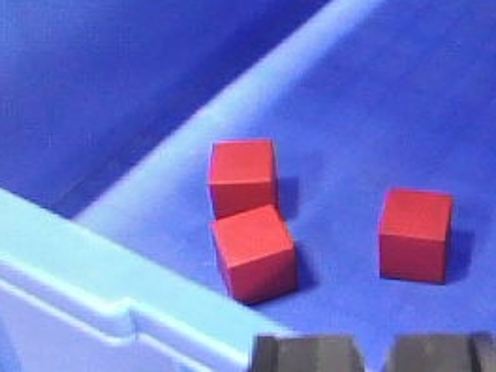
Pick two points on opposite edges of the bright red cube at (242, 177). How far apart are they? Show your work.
True size: about 3.7 cm
Edges: (208, 181), (276, 174)
Apparent size = sqrt((276 - 208)^2 + (181 - 174)^2) = 68 px
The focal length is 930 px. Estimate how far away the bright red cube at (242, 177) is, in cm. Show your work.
Distance = focal length * true size / apparent size = 930 * 3.7 / 68 = 50.6 cm
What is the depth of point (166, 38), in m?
0.590
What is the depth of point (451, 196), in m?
0.497
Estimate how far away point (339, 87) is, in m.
0.635
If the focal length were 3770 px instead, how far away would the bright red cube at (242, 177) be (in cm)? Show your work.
Distance = focal length * true size / apparent size = 3770 * 3.7 / 68 = 205.1 cm
